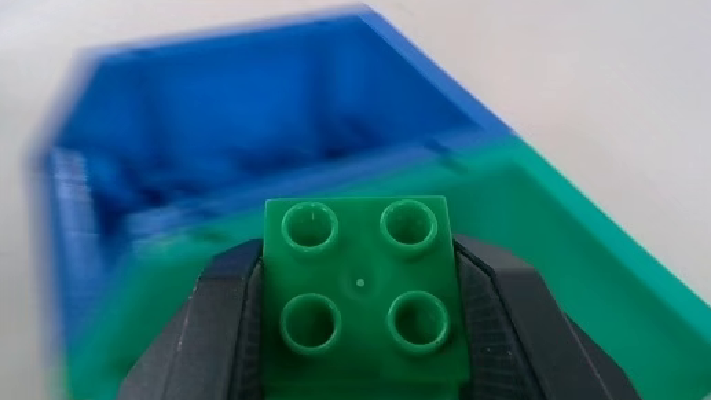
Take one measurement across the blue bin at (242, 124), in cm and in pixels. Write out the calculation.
Actual span ≈ 16.9 cm
Edge pixels: (49, 217), (412, 44)
Apparent span = √((412 - 49)² + (217 - 44)²) = 402 px
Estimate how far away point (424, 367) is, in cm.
7.8
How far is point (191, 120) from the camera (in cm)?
26.3
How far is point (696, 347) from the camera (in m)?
0.141
